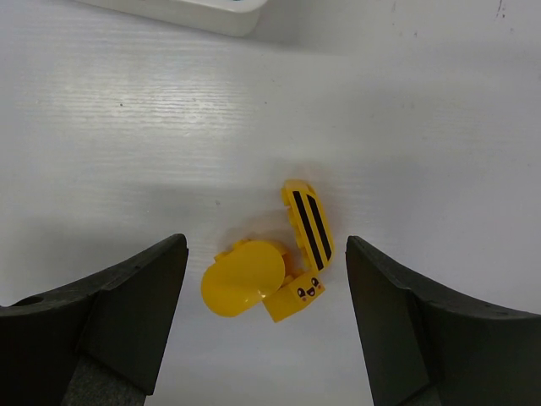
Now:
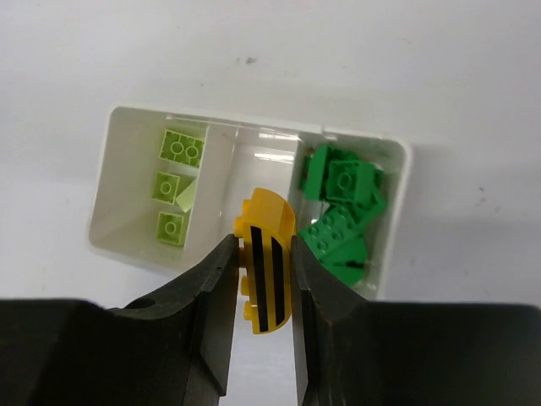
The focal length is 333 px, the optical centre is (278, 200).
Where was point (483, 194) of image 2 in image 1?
out of view
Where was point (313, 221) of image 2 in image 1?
out of view
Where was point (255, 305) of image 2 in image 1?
moved
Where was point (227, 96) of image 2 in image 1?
out of view
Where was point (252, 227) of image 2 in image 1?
moved
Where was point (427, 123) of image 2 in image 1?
out of view
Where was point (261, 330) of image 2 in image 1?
moved
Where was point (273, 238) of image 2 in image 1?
moved
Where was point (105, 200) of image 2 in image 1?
out of view
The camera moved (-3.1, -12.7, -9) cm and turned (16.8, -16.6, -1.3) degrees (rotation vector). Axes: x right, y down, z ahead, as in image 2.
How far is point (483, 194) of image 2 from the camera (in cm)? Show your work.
Match in image 1: out of view, so can't triangulate
Depth ≈ 30.0 cm
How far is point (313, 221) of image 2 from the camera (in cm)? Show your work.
Match in image 1: out of view, so can't triangulate
Depth ≈ 33.6 cm
